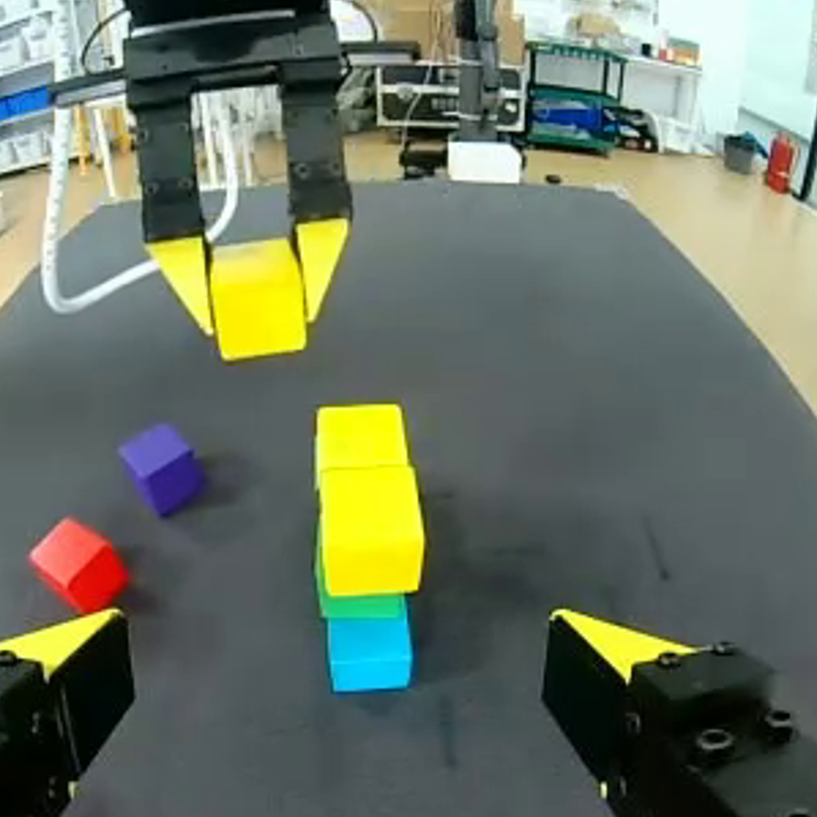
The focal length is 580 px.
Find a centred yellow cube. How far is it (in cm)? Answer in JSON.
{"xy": [375, 534], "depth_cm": 16.7}
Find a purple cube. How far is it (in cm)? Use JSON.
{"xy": [162, 463], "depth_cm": 27.4}
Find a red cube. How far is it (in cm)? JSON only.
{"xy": [77, 561], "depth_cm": 22.9}
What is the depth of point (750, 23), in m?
2.944
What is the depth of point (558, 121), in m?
3.433
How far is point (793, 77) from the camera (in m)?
2.764
